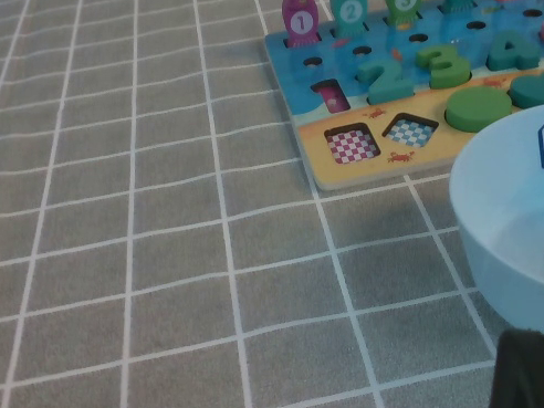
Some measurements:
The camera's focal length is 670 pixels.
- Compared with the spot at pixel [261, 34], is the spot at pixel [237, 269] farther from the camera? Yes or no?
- no
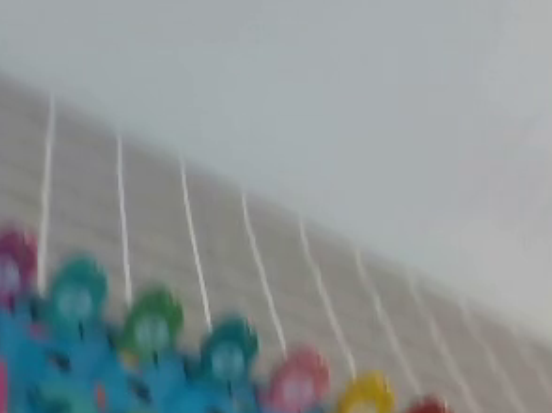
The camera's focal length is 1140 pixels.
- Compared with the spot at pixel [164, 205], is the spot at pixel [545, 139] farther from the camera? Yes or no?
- yes
